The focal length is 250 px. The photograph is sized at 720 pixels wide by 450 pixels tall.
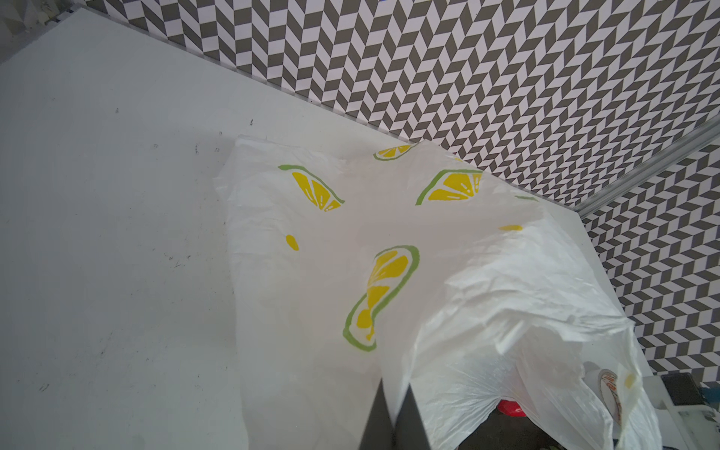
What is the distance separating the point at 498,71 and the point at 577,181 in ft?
1.395

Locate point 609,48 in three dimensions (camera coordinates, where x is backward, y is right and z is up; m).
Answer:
(-0.438, 0.398, 0.313)

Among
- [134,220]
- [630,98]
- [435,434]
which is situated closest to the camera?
[435,434]

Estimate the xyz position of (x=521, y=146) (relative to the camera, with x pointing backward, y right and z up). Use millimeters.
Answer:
(-601, 338, 208)

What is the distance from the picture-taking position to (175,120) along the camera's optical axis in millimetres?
343

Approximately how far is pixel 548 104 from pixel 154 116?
0.681 metres

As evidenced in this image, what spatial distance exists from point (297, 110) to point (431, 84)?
10.13 inches

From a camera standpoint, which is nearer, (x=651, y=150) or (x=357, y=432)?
(x=357, y=432)

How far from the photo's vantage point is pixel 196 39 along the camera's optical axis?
1.344ft

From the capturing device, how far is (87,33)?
35.0cm

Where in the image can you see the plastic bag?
(389,253)

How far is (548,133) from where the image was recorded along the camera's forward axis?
57.6 cm

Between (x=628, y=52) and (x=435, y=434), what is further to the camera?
(x=628, y=52)

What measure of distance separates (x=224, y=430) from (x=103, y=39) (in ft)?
1.658

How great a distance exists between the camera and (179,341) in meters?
0.239

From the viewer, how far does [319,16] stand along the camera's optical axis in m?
0.395

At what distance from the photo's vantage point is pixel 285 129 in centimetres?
41.9

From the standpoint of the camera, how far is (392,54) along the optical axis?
44.1cm
